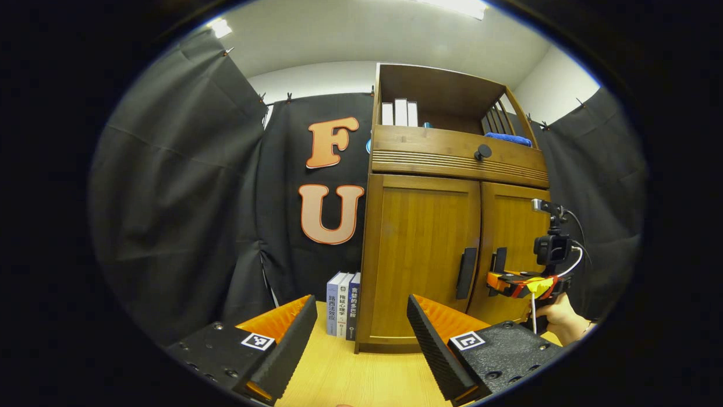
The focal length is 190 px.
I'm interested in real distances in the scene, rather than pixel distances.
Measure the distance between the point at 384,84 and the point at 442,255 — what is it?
85.3 cm

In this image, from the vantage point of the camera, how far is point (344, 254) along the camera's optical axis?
88.0 cm

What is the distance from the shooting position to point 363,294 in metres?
0.392

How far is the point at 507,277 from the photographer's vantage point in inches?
10.94

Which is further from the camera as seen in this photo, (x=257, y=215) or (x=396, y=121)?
(x=257, y=215)

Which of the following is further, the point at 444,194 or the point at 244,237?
the point at 244,237

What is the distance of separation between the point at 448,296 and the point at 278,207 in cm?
87.9

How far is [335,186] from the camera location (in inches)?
35.45

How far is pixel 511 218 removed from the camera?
0.374 meters

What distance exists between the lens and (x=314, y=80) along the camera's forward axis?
1.172m

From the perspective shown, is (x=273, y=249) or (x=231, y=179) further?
(x=273, y=249)

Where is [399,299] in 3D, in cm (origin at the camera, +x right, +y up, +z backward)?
(9.1, -26.2, -38.6)

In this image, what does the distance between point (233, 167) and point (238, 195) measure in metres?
0.153

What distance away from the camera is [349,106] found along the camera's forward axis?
3.193ft

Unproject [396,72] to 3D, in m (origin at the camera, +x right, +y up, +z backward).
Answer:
(0.154, 0.666, -0.626)

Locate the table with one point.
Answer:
[365,382]

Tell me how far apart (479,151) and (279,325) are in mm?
508

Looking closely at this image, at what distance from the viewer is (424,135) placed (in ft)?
1.461

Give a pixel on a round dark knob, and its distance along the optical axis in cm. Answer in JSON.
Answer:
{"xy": [484, 151], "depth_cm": 37.6}
